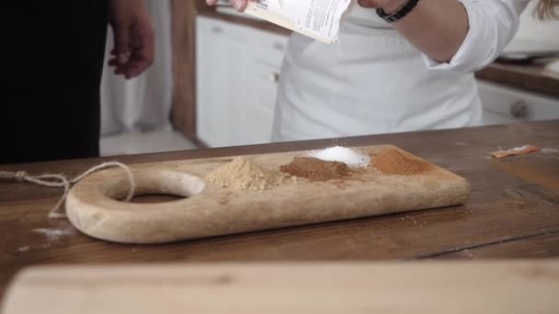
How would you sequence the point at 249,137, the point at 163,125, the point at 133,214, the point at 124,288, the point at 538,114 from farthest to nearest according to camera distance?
1. the point at 163,125
2. the point at 249,137
3. the point at 538,114
4. the point at 133,214
5. the point at 124,288

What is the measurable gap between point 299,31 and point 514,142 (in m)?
0.44

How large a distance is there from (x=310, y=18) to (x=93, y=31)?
48 cm

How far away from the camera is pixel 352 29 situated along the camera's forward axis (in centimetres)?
110

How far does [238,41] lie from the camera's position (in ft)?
7.93

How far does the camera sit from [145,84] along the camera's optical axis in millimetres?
3156

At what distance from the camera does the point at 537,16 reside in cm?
161

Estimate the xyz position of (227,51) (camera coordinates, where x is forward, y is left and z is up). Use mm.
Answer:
(2543, 237, 480)

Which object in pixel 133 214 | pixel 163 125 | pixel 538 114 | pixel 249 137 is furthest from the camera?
pixel 163 125

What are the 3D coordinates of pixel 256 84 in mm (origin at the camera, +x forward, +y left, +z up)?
(2334, 98, 306)

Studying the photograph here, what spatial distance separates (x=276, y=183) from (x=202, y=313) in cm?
35

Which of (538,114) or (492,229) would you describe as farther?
(538,114)

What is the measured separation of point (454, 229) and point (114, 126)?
9.15ft

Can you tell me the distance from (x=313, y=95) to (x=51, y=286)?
2.95 feet

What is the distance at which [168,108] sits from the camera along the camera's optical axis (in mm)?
3250

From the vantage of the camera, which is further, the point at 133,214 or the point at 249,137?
the point at 249,137

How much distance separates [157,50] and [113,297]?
3009 millimetres

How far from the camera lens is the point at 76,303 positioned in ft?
0.84

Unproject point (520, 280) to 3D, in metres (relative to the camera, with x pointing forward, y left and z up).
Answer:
(0.27, -0.12, -0.06)

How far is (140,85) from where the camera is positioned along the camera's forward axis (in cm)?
310

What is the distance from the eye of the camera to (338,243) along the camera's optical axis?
1.74 ft

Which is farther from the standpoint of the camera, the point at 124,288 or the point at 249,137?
the point at 249,137

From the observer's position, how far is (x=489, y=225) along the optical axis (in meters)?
0.58
